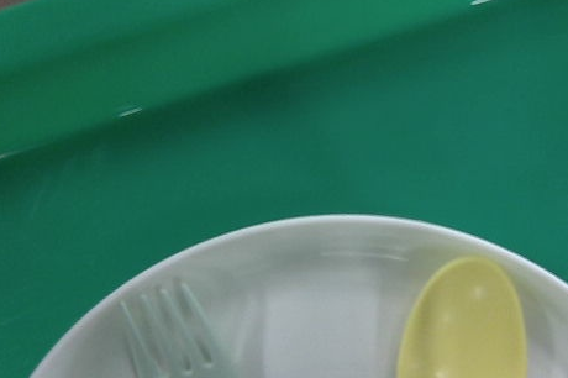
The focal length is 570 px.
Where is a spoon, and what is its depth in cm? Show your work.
Location: (461, 366)
Edges: (396, 376), (525, 376)
Span in the image = 525 - 396 = 129 px
Real span ≈ 3.4 cm
Distance = focal length · real span / span in the image = 570 · 3.4 / 129 = 15.0 cm
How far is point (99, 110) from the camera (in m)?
0.156
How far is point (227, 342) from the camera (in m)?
0.155
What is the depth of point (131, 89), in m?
0.153
